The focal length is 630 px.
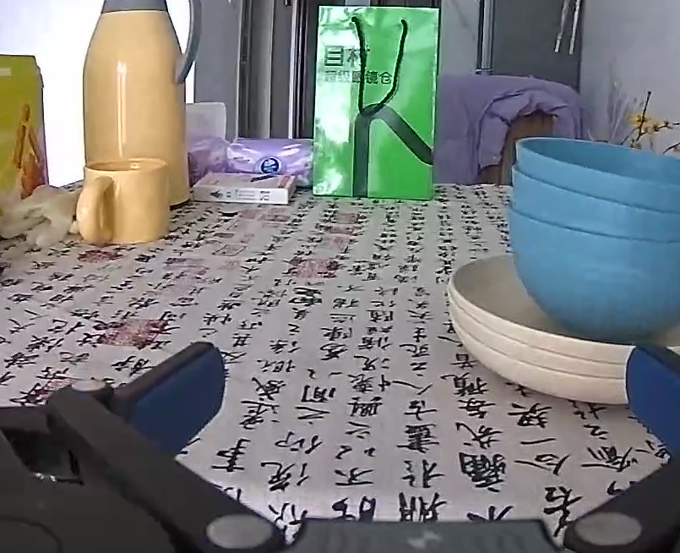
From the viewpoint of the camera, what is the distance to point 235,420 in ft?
1.08

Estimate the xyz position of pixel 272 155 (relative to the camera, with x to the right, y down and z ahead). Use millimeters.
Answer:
(-103, -180, 937)

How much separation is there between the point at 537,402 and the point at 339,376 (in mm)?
118

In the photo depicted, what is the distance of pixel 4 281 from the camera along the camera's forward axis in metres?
0.51

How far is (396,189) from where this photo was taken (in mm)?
895

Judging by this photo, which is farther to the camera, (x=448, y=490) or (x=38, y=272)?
(x=38, y=272)

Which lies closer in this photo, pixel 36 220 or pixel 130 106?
pixel 36 220

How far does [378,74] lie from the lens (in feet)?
2.80

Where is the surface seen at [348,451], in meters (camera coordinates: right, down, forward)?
(0.003, 0.086, 0.303)

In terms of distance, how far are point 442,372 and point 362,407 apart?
66mm

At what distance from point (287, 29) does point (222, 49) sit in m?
1.63

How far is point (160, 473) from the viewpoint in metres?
0.08

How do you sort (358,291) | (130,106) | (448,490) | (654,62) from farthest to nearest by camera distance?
(654,62), (130,106), (358,291), (448,490)

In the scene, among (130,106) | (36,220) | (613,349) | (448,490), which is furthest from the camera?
(130,106)

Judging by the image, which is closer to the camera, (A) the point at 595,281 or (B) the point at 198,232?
(A) the point at 595,281

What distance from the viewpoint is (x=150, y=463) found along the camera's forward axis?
0.08 m

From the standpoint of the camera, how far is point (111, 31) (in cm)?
71.3

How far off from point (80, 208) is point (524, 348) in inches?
17.41

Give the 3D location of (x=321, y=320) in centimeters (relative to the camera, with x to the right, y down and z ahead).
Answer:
(-1.4, 3.2, 46.4)

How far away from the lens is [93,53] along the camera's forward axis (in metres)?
0.72

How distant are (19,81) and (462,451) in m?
0.68

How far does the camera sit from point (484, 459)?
0.29 m

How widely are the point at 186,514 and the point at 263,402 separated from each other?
0.927ft
